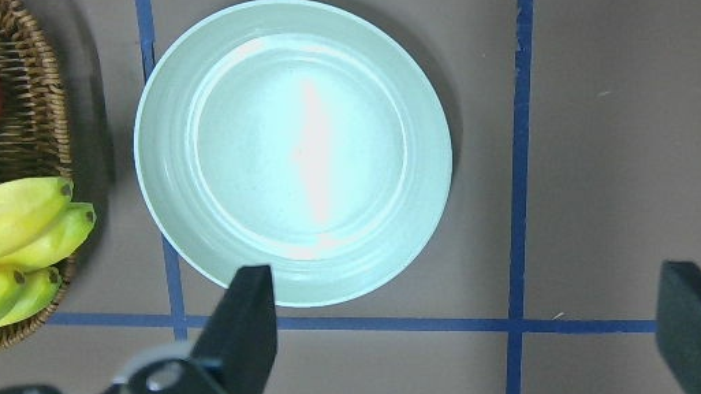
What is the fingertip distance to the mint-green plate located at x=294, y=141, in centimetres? Distance is 27.4 centimetres.
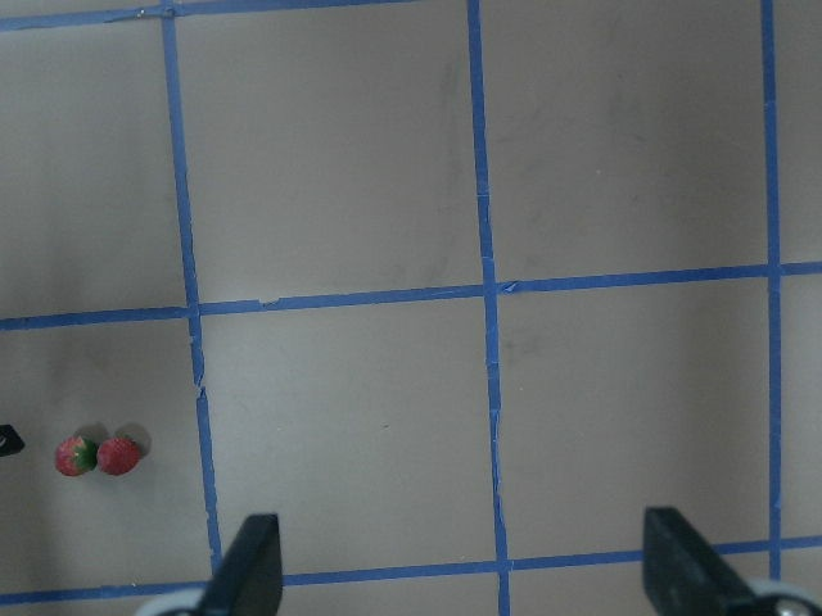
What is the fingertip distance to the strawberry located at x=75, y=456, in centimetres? Distance is 42.1 centimetres.
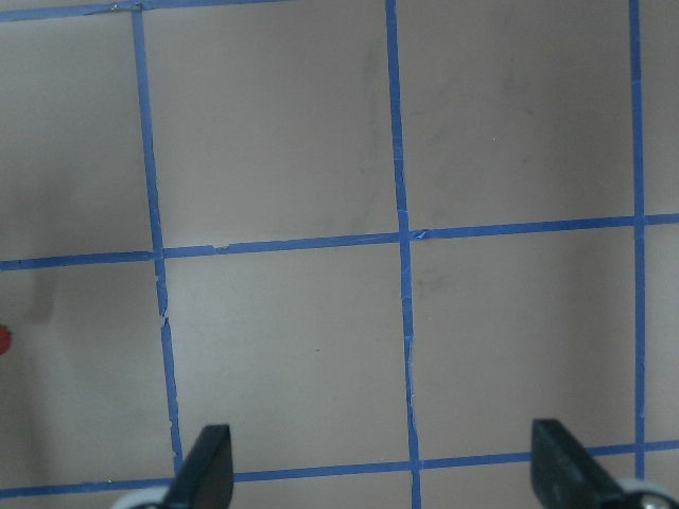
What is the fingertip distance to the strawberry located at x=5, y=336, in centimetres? Distance is 34.4 centimetres.
